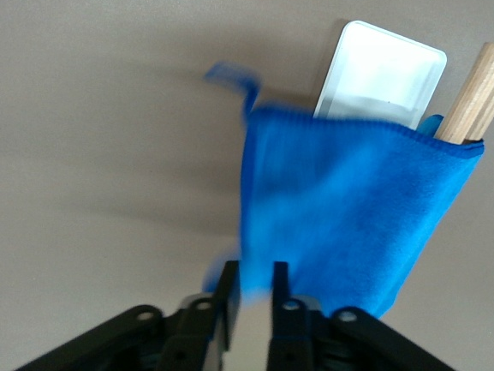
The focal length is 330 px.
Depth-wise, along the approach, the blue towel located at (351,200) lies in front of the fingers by 6.9 centimetres.
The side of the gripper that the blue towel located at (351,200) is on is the right.
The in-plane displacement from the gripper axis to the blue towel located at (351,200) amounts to 6.2 centimetres to the right and 3.5 centimetres up.
